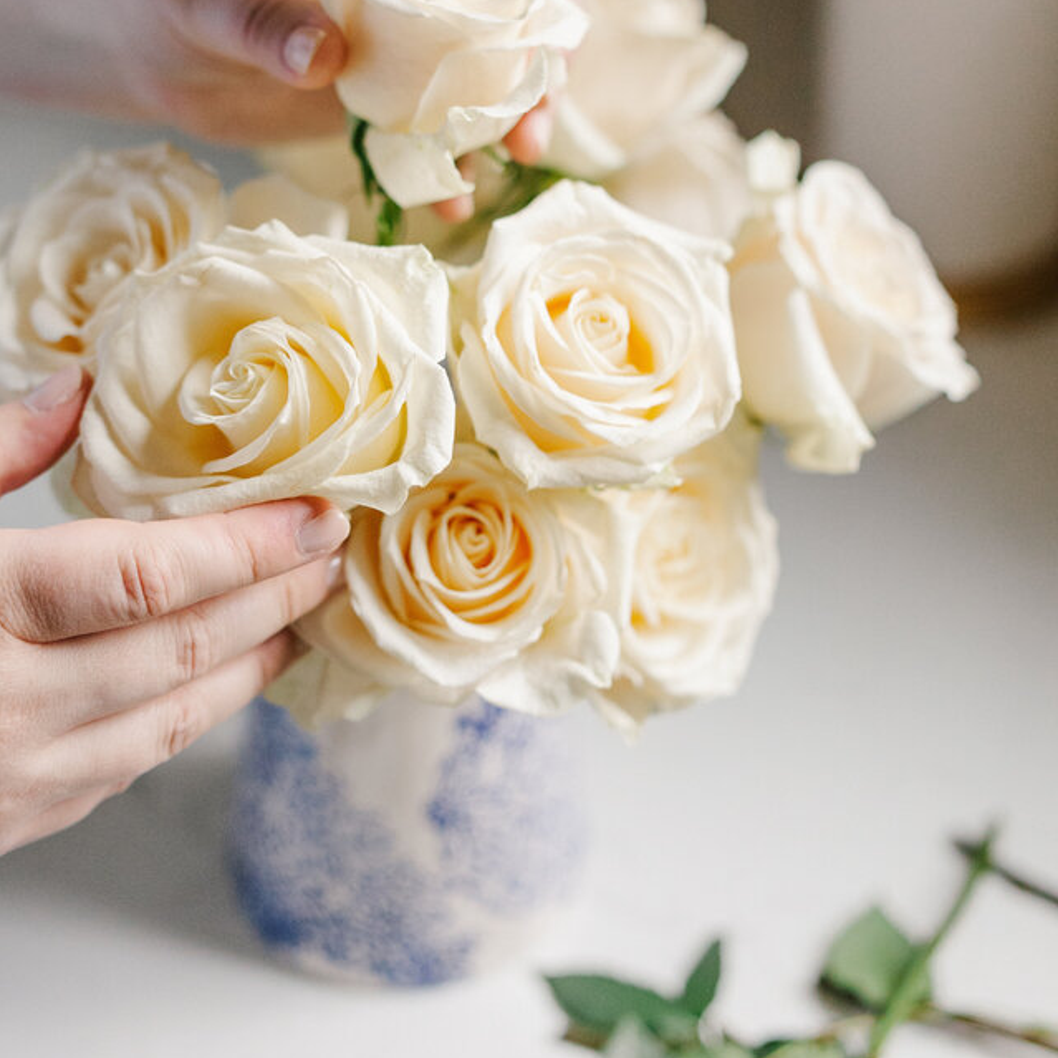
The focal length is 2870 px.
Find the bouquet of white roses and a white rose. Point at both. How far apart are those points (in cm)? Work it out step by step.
Bouquet of white roses: at (487, 327), depth ≈ 60.3 cm
White rose: at (270, 379), depth ≈ 58.4 cm
Offset in the image plane ≈ 4.6 cm
Depth offset = 60.3 − 58.4 = 1.9 cm
Total distance = √(offset in the image plane² + depth offset²) = √(4.6² + 1.9²) = 5.0 cm
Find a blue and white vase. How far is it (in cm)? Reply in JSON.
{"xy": [404, 836], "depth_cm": 73.9}
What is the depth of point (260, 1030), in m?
0.769
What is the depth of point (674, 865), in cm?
82.0
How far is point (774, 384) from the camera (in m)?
0.670
